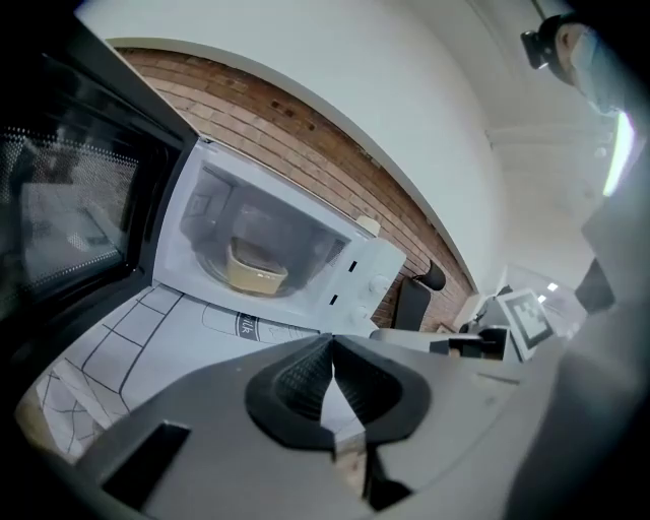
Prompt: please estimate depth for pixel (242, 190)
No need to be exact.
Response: ~403 mm.

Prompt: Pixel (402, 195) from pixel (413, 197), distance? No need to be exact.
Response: ~70 mm.

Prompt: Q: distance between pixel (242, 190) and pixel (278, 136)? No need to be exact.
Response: ~341 mm.

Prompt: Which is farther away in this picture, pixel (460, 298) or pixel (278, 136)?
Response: Pixel (460, 298).

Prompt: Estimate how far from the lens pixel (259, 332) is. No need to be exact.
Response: ~253 mm.

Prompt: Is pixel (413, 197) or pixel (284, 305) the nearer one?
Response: Pixel (284, 305).

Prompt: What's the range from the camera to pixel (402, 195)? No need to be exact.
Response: ~847 mm.

